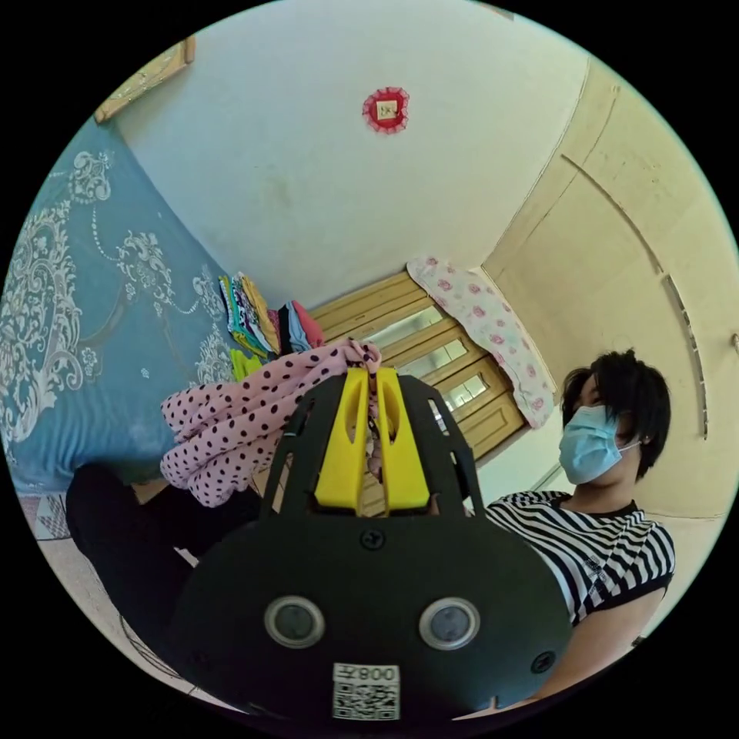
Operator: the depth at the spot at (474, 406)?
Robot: 1.727 m
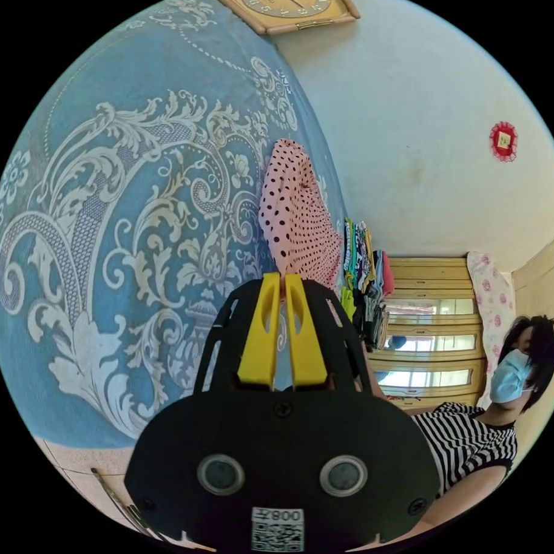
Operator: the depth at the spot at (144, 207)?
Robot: 0.107 m
